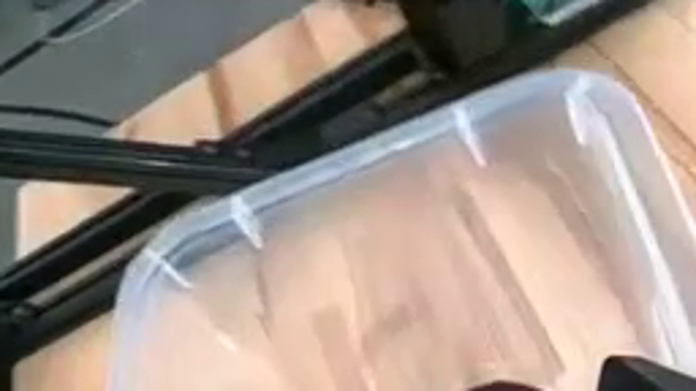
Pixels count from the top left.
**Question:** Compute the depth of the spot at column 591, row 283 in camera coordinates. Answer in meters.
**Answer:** 0.416

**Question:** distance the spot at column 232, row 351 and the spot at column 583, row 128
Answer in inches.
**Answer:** 6.6

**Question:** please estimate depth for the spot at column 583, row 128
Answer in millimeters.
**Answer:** 290

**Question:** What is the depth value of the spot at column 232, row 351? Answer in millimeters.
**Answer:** 369

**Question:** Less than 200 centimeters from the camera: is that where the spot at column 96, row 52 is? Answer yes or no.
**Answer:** No.

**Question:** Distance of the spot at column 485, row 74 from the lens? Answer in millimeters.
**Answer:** 513

